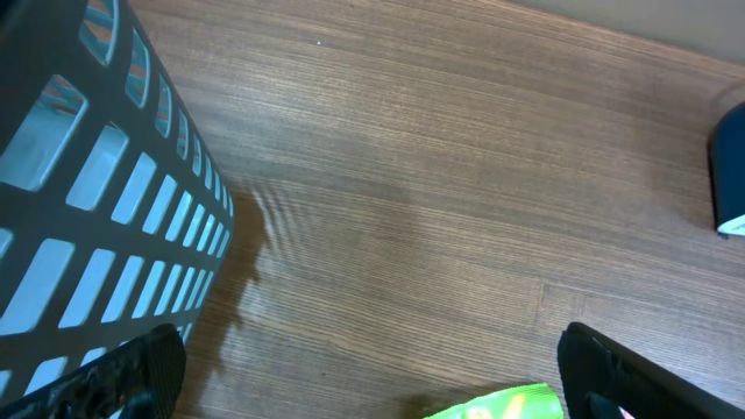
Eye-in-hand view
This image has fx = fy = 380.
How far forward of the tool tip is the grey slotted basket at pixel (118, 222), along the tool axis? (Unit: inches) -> In the pointing direction, the distance still to close between the jaws and the grey slotted basket is 1.9 inches.
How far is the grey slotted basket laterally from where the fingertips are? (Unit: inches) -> The lateral move that lines the hand up with the grey slotted basket is 3.6 inches left.
